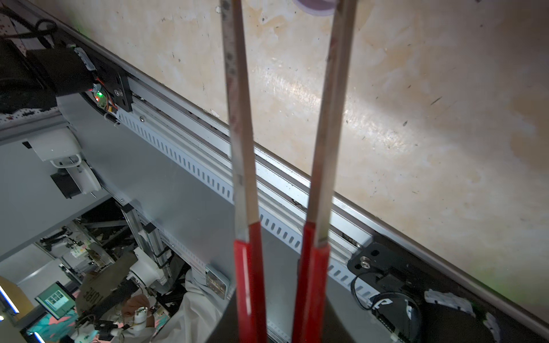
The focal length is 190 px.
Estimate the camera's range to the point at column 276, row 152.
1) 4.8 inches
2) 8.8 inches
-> 2
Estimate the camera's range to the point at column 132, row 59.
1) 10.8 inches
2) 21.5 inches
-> 1
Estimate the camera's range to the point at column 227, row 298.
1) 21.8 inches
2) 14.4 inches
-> 1
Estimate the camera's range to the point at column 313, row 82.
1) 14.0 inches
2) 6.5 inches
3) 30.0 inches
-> 2
